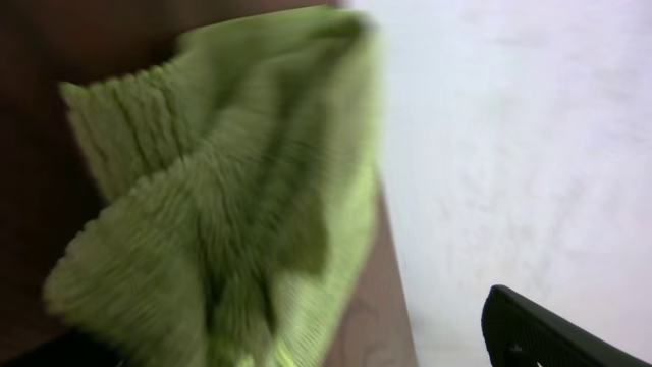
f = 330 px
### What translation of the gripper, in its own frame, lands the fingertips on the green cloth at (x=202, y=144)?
1.7 in left, 1.3 in up, 1.5 in forward

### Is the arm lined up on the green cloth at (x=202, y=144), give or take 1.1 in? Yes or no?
no

